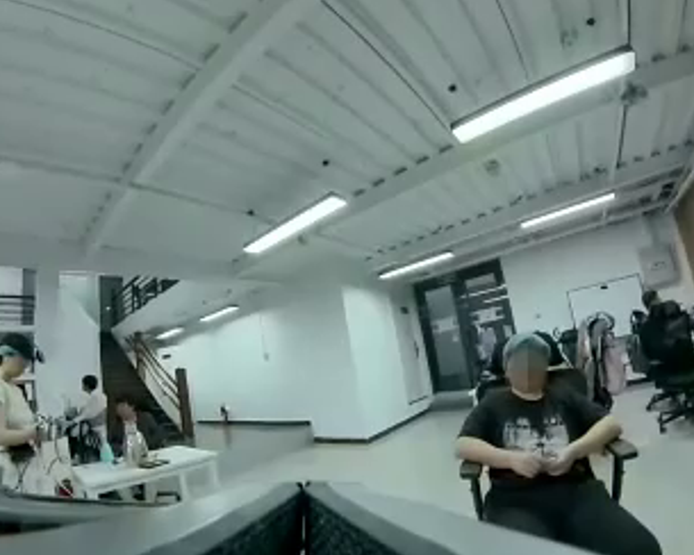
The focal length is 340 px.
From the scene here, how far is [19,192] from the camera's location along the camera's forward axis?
201.9cm

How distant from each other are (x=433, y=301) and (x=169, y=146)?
461.8cm

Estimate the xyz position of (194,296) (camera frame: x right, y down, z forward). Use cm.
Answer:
(-234.4, 26.9, 496.8)

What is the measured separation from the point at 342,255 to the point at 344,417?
96.26 inches

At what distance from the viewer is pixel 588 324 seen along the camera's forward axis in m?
2.790

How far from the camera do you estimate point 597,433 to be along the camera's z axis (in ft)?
3.477

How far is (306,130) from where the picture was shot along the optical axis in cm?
244.5

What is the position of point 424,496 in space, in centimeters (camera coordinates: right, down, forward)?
(67.8, 178.6, 248.2)

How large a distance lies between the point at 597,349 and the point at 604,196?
1.986 meters

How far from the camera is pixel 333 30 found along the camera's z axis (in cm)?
168.0

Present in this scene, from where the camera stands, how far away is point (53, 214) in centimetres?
245.0

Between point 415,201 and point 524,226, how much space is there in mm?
1507

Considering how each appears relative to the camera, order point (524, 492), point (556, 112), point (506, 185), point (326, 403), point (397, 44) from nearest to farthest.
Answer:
point (524, 492), point (397, 44), point (556, 112), point (506, 185), point (326, 403)

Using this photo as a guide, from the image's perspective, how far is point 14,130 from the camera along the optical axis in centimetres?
152.8

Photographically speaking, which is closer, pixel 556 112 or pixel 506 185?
pixel 556 112

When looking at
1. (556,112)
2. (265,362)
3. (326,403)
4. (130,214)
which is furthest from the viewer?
(265,362)

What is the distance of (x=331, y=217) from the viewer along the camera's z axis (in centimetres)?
367.1

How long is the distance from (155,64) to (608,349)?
3.925m

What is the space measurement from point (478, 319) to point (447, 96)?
12.157 feet

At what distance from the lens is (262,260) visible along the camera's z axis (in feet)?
14.145

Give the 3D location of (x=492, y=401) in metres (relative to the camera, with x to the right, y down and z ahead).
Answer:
(0.667, 0.543, 1.442)

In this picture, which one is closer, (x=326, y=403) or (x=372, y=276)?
(x=326, y=403)
